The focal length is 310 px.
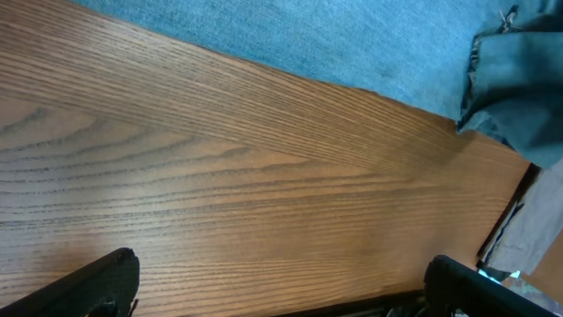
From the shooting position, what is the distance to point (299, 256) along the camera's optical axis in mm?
356

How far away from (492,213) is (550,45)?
35.9 centimetres

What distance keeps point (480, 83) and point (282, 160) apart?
276mm

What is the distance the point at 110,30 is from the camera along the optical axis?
7.26 inches

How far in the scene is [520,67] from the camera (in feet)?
1.182

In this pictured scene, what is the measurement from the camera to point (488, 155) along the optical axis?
489 millimetres

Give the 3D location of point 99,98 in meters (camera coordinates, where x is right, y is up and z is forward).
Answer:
(-0.117, 0.039, 0.196)

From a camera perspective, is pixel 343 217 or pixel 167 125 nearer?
pixel 167 125

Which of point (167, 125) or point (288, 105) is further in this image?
point (288, 105)

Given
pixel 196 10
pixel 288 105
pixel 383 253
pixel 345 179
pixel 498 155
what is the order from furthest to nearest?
pixel 498 155 > pixel 383 253 > pixel 345 179 > pixel 288 105 > pixel 196 10

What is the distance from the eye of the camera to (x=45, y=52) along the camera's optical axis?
174mm

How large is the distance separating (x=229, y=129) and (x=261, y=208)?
0.298ft

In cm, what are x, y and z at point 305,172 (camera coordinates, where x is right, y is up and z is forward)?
(2.5, -1.4, 30.9)

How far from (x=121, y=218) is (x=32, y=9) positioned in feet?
0.474

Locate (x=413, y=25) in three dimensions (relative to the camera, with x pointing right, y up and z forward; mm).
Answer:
(130, 130, 295)

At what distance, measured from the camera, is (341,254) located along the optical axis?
39.6 centimetres

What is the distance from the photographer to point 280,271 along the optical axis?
35.0 centimetres

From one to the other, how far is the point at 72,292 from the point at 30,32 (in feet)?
0.554

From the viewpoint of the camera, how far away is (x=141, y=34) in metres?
0.193

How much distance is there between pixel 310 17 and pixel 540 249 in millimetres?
889

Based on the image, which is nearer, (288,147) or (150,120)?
(150,120)

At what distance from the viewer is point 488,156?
490 mm

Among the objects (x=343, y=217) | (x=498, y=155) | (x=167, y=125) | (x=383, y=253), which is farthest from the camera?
(x=498, y=155)
